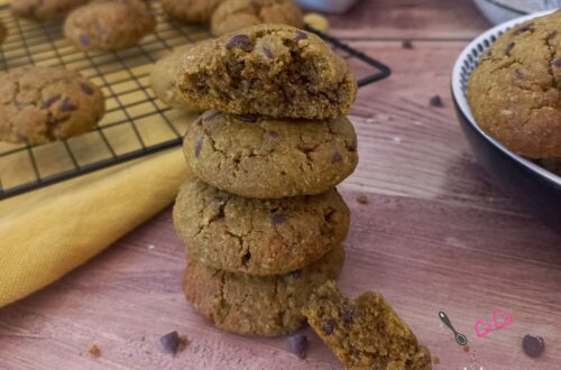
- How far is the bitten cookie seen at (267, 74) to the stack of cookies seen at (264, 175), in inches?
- 1.5 inches
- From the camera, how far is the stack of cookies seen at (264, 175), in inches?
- 12.3 inches
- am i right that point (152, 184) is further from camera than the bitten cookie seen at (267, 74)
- yep
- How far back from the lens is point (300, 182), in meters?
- 0.315 meters
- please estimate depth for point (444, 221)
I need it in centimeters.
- 39.9 centimeters
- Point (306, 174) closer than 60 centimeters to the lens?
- yep
